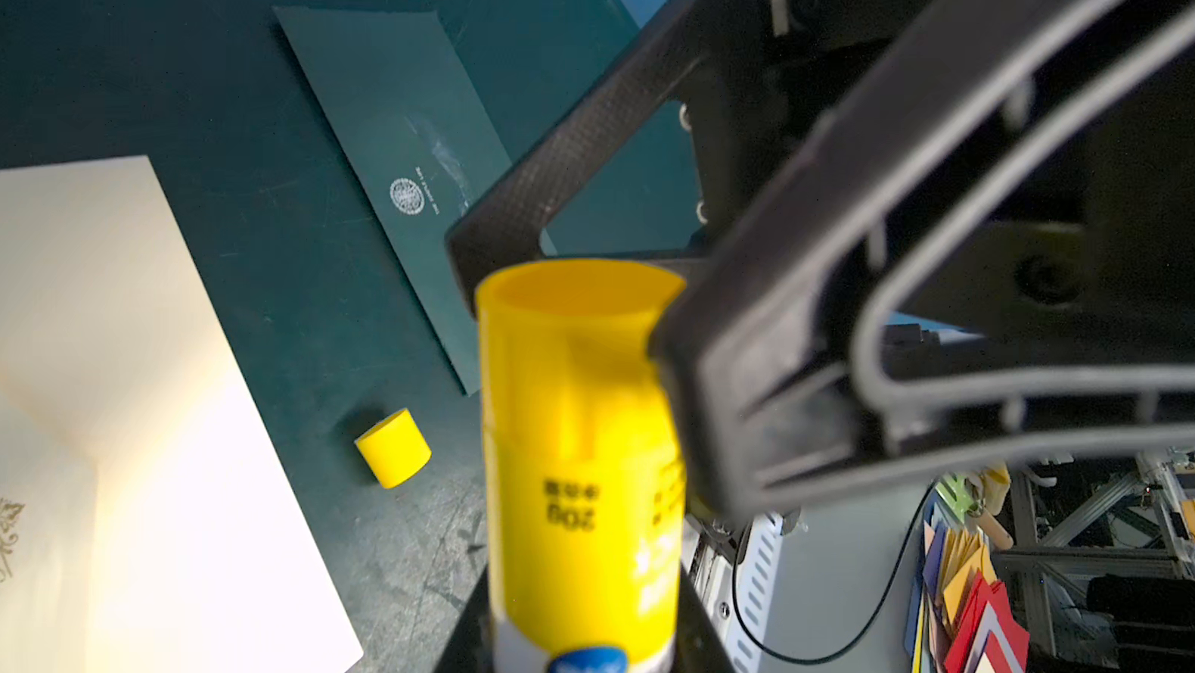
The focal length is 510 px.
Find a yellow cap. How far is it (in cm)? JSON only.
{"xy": [393, 447], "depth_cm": 22.9}
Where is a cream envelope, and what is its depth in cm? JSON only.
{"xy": [60, 369], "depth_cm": 18.0}
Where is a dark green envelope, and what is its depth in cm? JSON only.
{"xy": [407, 135], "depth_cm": 29.8}
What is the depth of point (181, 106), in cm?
22.8
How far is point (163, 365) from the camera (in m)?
0.198
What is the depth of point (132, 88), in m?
0.218
